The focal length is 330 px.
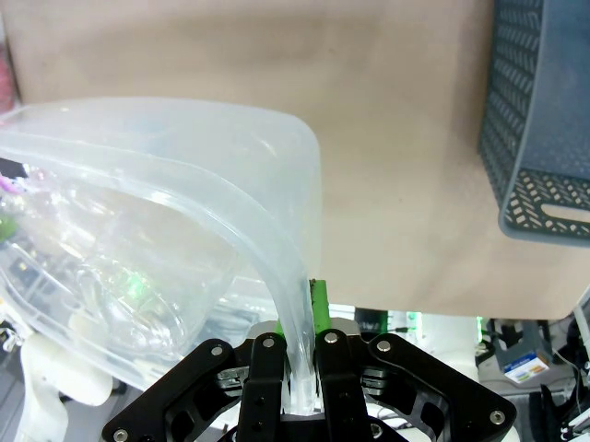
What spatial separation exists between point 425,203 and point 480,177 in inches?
2.98

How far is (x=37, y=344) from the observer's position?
590 millimetres

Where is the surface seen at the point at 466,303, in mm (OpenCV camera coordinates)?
(273, 121, 480)

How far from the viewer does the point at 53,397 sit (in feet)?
1.84

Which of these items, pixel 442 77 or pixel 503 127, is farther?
pixel 442 77

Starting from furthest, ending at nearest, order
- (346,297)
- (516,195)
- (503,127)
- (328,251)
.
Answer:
(346,297)
(328,251)
(516,195)
(503,127)

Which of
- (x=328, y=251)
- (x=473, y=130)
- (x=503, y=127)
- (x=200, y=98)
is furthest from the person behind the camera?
(x=328, y=251)

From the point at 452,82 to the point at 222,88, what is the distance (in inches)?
9.58

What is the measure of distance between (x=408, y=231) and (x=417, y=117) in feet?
0.50

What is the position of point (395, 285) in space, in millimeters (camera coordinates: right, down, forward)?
(150, 87, 484)

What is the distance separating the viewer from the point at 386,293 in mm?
497

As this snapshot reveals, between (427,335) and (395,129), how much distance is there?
0.46 meters

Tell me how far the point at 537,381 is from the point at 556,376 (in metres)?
0.18

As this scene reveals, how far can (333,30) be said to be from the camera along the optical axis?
0.931 feet

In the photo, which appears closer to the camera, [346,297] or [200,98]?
[200,98]

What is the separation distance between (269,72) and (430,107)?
0.17 metres

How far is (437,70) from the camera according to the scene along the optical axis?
285mm

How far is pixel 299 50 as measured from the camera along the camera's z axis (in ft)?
0.99

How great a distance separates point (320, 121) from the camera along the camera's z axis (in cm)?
34.8

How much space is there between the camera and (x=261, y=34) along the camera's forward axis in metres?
0.30

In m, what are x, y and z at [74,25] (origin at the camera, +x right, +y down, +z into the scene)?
(-0.287, -0.263, 0.309)

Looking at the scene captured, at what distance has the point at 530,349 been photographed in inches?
49.96

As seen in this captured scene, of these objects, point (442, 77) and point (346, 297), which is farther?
point (346, 297)
